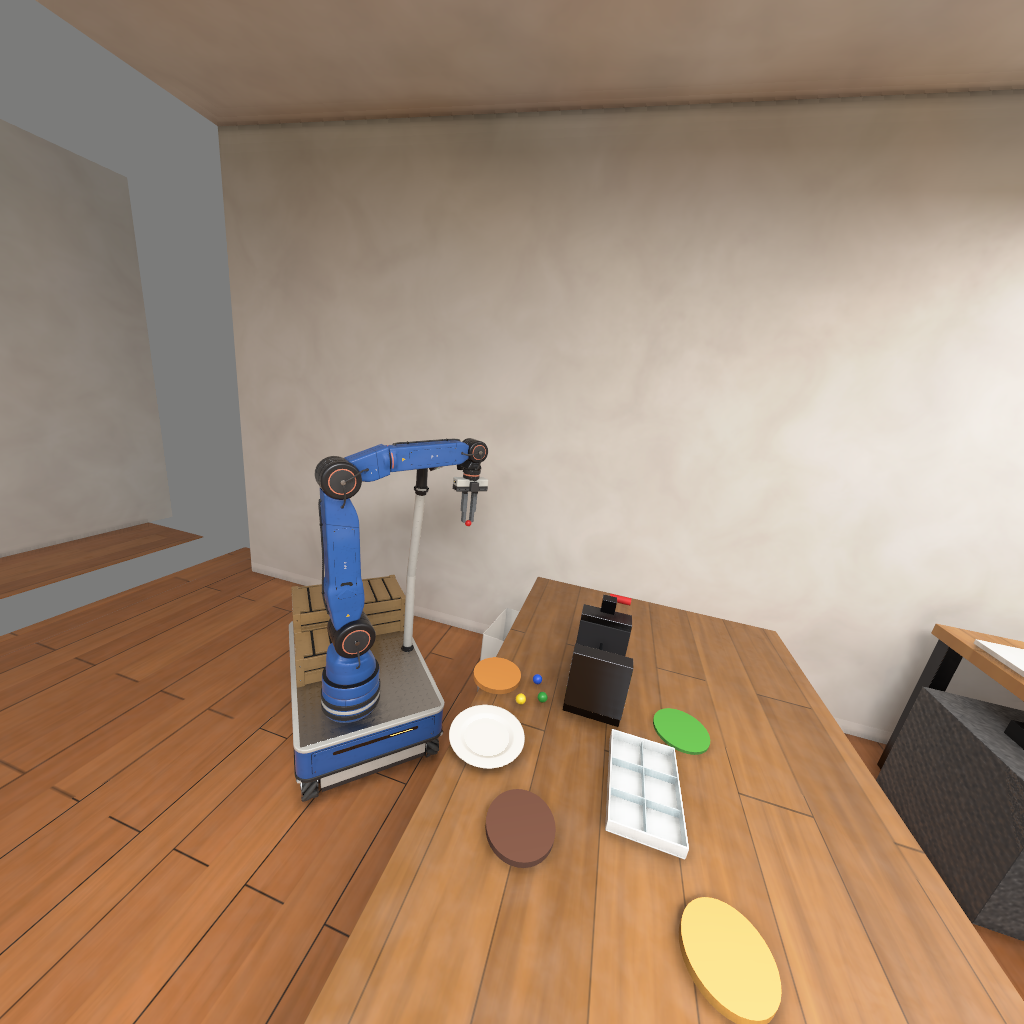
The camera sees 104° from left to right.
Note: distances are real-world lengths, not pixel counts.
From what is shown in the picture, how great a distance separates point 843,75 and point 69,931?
356.1 cm

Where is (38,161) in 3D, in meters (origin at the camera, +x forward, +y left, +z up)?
(2.546, 3.057, 2.263)

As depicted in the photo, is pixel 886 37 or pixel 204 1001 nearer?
pixel 204 1001

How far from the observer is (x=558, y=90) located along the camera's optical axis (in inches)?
64.07

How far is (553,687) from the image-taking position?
42.20 inches

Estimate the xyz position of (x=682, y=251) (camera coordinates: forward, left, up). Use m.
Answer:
(1.743, -0.754, 1.151)

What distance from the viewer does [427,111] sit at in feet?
6.068

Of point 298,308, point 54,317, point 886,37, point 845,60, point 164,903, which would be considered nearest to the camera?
point 164,903

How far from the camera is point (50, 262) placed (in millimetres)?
2680

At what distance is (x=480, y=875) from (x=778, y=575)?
193.2 centimetres

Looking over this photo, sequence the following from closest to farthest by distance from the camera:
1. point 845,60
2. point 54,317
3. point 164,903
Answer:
point 164,903
point 845,60
point 54,317

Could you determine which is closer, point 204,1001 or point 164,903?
point 204,1001

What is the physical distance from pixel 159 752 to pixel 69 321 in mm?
3189

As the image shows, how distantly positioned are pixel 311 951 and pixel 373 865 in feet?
0.752

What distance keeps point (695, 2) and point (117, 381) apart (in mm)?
4223

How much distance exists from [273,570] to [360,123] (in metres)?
2.722

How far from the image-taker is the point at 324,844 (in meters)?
1.300

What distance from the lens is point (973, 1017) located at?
546 millimetres

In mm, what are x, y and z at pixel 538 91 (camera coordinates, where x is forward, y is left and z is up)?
(1646, -111, 1755)

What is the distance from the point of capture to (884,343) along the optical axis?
5.361 feet

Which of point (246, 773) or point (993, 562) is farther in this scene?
point (993, 562)

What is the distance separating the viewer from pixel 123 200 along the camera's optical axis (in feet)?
9.778

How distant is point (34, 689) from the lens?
1.738 meters
